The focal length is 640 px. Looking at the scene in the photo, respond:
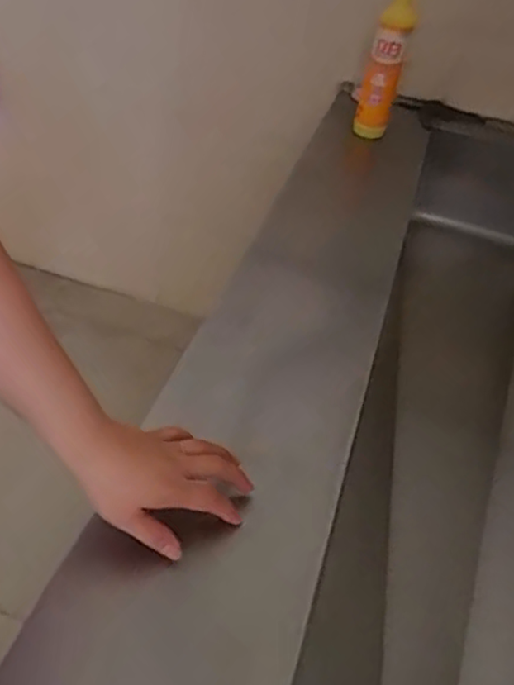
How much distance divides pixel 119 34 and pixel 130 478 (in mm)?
1130

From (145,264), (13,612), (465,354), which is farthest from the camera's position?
(145,264)

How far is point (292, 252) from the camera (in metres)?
1.373

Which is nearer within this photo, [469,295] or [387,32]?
[387,32]

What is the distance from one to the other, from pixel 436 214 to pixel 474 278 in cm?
15.8

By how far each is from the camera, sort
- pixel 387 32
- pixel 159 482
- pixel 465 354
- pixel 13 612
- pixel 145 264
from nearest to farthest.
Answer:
pixel 159 482 → pixel 387 32 → pixel 13 612 → pixel 465 354 → pixel 145 264

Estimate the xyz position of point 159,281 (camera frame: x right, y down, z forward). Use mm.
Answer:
(-244, -154, 1595)

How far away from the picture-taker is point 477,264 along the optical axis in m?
1.363

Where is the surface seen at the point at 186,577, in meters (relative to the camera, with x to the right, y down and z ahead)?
(-0.058, 0.194, 0.529)

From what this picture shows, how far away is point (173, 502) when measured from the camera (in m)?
0.498

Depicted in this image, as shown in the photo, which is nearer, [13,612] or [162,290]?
[13,612]

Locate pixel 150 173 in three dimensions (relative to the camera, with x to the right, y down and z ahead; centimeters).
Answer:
(-25.1, -40.0, 149.2)

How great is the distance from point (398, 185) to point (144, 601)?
2.951 feet

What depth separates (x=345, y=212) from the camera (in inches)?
49.67

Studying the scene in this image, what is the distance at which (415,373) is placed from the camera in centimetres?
148.9

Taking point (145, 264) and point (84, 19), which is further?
point (145, 264)

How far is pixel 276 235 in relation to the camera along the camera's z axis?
139.3 cm

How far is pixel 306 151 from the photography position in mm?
1330

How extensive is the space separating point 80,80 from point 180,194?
0.333 m

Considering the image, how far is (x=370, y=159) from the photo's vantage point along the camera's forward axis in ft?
4.056

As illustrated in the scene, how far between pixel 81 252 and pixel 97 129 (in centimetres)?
36.9

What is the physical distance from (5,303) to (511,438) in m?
0.836

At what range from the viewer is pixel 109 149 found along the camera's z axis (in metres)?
1.469
